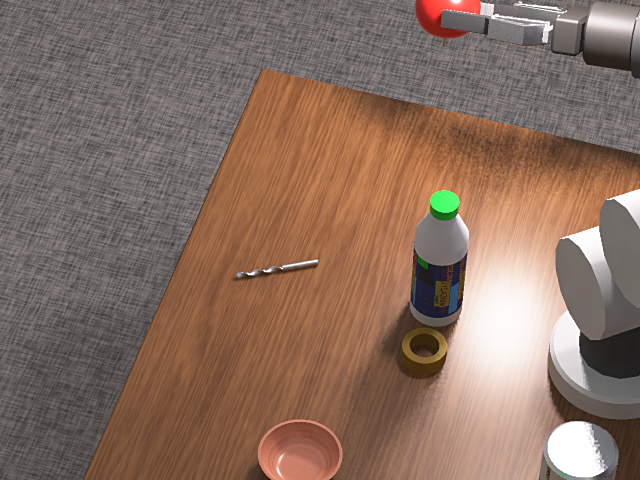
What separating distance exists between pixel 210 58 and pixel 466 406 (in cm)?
129.8

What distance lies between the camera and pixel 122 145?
3.623 meters

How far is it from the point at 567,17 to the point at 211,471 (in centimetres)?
63.2

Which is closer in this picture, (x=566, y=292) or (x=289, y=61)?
(x=566, y=292)

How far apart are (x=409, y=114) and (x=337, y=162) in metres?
0.113

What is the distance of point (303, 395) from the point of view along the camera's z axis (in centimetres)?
257.4

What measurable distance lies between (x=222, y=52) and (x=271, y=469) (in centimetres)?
135.7

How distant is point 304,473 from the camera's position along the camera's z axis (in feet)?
8.219

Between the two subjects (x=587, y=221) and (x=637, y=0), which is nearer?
(x=587, y=221)

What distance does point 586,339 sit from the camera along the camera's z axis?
8.341 ft

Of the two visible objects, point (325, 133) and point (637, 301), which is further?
point (325, 133)

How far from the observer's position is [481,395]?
257.7 centimetres

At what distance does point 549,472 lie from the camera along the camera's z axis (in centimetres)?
239.7

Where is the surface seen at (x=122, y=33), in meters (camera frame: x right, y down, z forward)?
(-0.304, -0.318, 3.773)

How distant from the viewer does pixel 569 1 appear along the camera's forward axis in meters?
3.834

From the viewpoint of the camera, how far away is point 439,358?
2.584 m

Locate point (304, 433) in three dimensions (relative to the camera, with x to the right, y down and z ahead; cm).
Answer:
(-1.6, 20.0, 252.5)
